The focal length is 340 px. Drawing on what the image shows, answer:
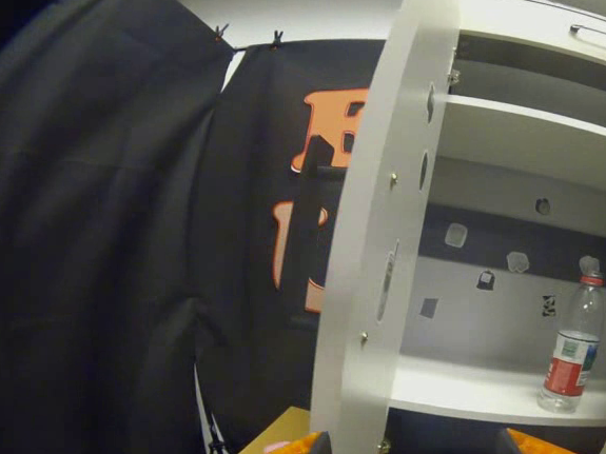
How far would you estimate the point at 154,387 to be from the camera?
714 millimetres

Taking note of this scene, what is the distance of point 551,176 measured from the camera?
1.779ft

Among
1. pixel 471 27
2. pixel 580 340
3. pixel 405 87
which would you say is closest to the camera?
pixel 405 87

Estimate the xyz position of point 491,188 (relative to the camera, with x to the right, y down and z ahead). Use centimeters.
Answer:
(37.1, -10.1, 60.0)

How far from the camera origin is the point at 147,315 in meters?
0.744

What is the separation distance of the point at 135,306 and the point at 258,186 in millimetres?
465

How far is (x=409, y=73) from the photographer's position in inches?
6.43

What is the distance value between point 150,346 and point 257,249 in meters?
0.399

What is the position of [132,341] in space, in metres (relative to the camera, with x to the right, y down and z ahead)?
(-0.435, 0.274, 0.695)

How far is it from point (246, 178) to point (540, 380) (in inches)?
34.40

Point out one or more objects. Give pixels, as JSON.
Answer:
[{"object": "clear bottle", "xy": [573, 354]}]

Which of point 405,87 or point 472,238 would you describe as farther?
point 472,238

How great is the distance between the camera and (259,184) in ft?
2.983

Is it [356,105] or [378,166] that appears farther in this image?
[356,105]

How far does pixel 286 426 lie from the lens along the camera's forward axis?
692 mm

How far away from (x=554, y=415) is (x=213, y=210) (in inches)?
35.65

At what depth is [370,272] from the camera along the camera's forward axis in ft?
0.520

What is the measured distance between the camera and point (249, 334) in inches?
33.68
